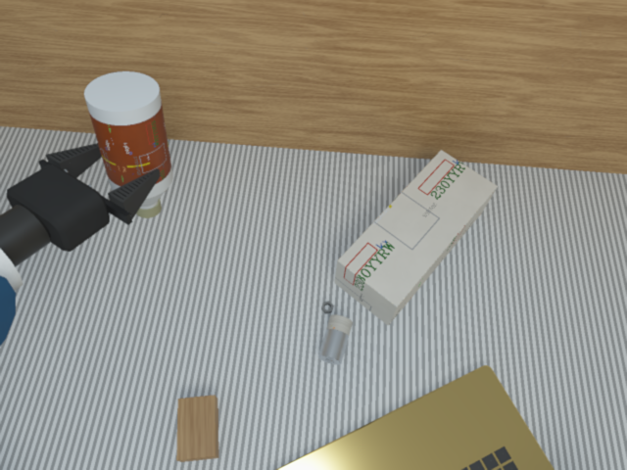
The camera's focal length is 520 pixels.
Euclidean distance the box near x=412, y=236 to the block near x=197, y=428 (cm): 38.1
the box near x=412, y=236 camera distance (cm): 72.1
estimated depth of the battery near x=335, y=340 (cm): 69.9
